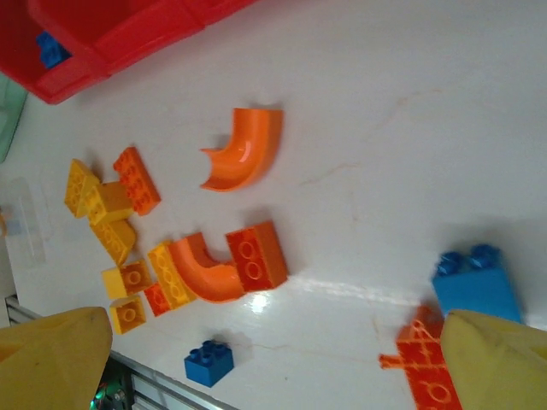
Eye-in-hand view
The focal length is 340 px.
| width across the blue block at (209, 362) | 4.2 cm. |
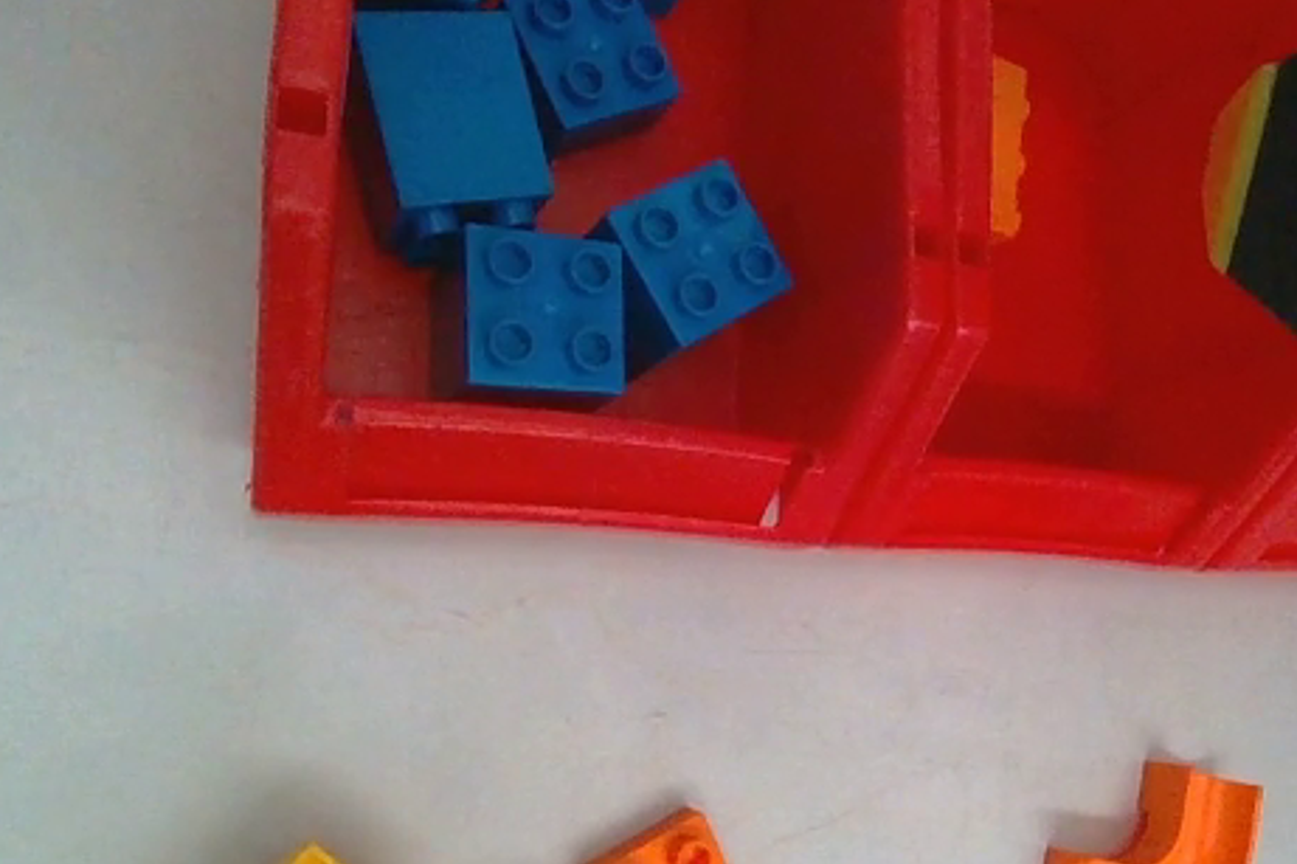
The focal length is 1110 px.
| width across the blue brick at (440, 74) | 3.1 cm. |
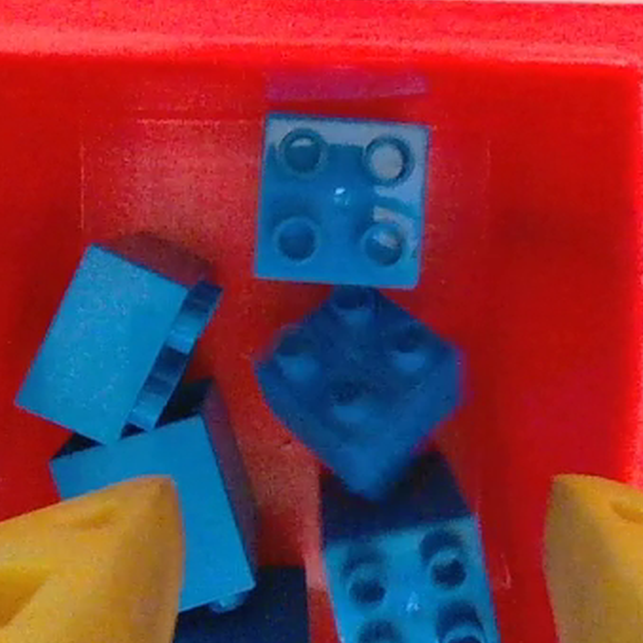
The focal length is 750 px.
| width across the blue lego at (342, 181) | 3.0 cm. |
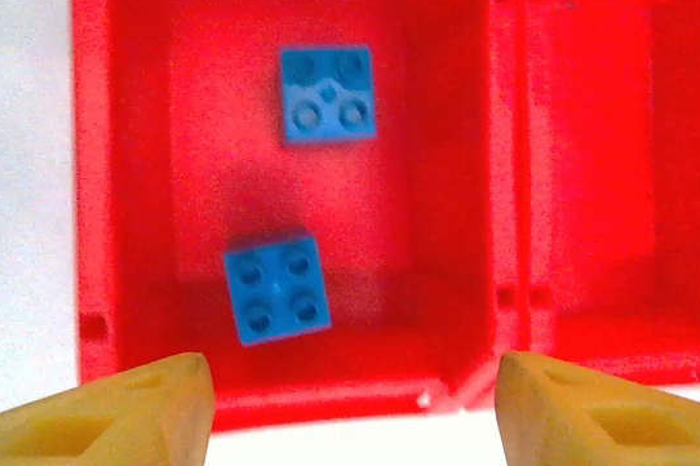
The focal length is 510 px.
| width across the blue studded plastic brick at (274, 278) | 3.1 cm. |
